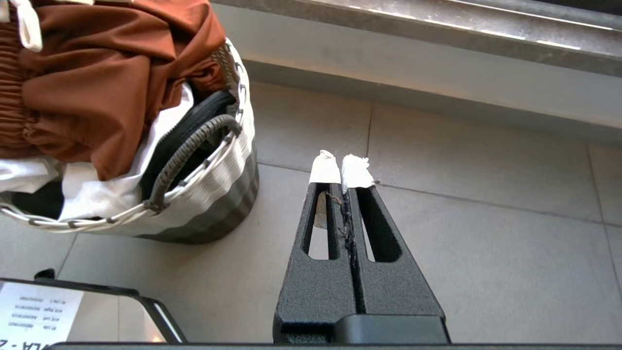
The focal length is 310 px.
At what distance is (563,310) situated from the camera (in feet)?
2.26

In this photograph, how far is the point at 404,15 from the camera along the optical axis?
610 millimetres

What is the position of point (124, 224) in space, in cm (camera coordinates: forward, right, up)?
(35.8, -21.8, -5.7)

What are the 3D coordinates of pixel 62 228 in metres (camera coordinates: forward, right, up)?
(0.349, -0.283, -0.060)

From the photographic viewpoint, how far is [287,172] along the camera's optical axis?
0.77 meters

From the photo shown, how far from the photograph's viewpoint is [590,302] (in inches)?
27.56

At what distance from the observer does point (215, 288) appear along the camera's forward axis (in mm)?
653

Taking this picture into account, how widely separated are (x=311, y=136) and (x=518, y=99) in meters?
0.52

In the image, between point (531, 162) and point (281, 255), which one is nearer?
point (281, 255)

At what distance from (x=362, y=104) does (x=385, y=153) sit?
15.1 centimetres

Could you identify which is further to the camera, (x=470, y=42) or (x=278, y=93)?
(x=278, y=93)

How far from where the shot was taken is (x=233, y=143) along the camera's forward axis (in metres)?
0.40

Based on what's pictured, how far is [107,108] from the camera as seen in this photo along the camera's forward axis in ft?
1.06

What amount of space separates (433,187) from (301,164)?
334 millimetres

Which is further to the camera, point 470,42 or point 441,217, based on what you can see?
point 441,217

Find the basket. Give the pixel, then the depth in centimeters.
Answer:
(213,194), 44.4 centimeters

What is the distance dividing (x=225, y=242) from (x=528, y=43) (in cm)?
73.8

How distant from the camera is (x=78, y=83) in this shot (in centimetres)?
32.4
